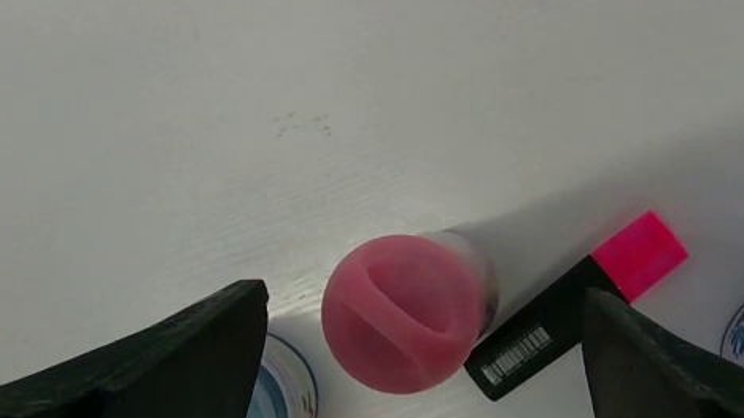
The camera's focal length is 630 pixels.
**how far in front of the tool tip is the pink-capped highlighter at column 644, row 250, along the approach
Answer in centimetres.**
7.7 cm or so.

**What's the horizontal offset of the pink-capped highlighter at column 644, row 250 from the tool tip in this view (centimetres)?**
Close to 8.8 cm to the right.

